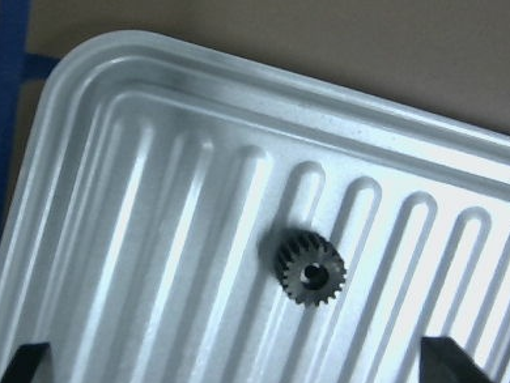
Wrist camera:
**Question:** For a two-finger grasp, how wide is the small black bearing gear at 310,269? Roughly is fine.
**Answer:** 22 mm

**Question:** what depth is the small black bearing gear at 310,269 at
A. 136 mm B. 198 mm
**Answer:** B

